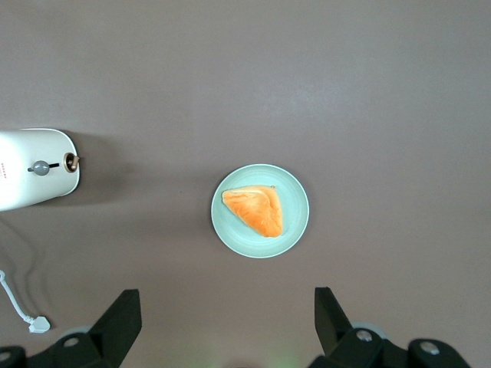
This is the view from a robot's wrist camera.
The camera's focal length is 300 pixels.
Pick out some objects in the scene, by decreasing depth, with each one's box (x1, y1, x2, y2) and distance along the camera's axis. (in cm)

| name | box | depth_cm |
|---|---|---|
| white power plug | [0, 270, 51, 334] | 66.0 |
| light green plate | [211, 164, 309, 258] | 62.2 |
| golden bread slice | [222, 185, 282, 237] | 57.7 |

